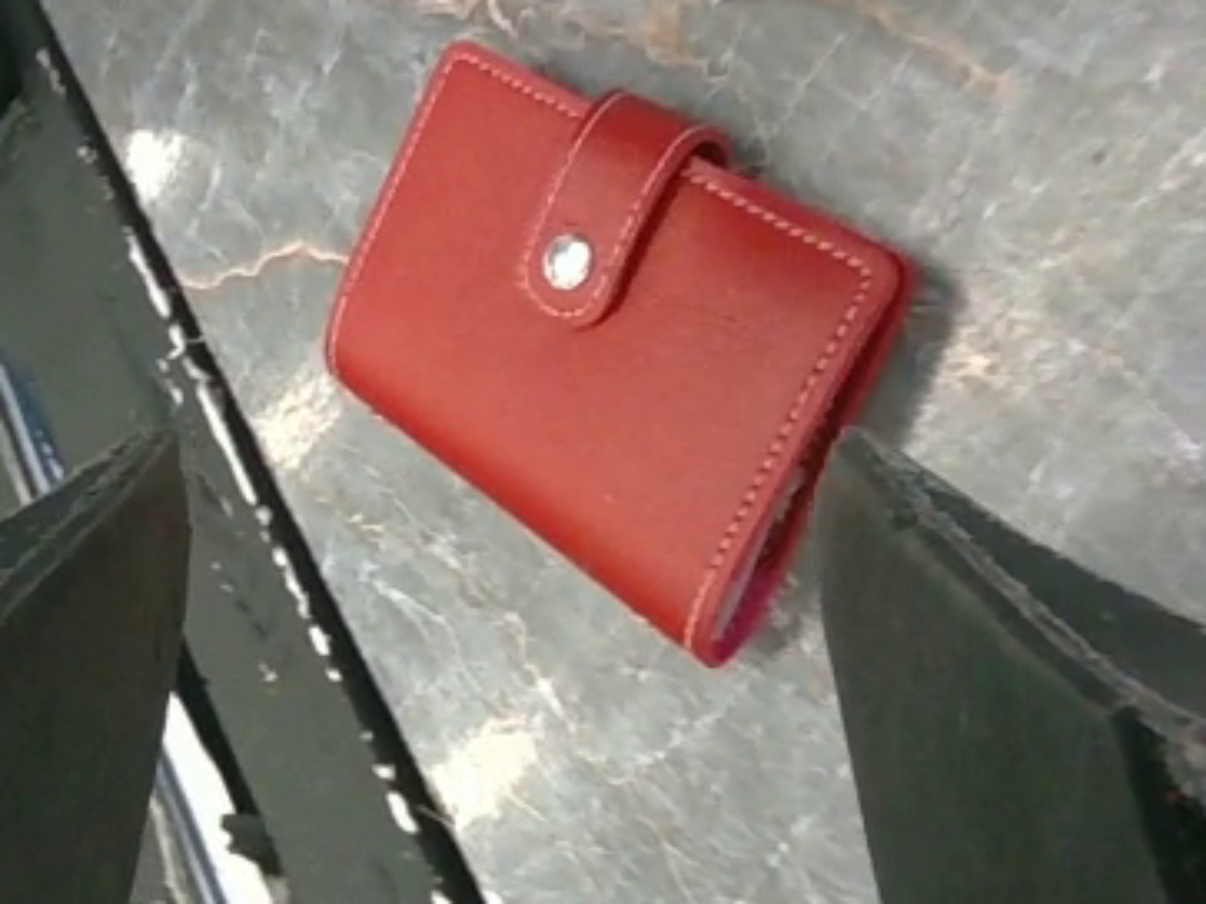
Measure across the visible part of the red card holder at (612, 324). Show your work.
Actual size ≈ 7.6 cm
Edge pixels: (493, 498), (726, 154)
Size in pixels = √((726 - 493)² + (498 - 154)²) = 415 px
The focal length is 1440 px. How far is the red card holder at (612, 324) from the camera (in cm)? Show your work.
Distance = focal length × actual size / size in pixels = 1440 × 7.6 / 415 = 26.4 cm
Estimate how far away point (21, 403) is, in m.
0.387
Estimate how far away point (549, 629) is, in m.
0.275
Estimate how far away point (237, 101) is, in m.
0.348
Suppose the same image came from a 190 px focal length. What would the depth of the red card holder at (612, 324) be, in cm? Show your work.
Distance = focal length × actual size / size in pixels = 190 × 7.6 / 415 = 3.5 cm
